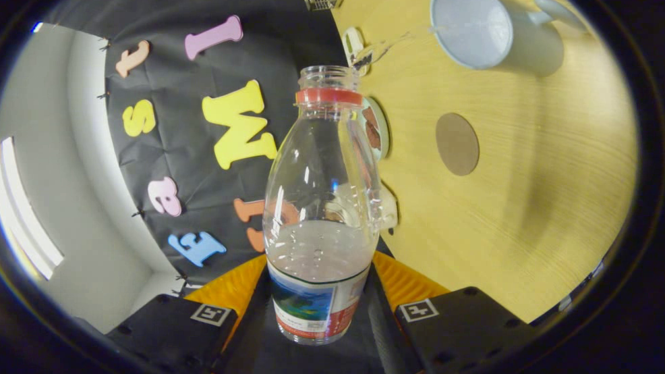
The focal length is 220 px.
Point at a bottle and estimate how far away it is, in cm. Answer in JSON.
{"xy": [322, 209], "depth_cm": 9.7}
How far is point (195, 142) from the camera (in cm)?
91.6
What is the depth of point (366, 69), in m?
0.490
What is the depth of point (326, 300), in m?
0.098
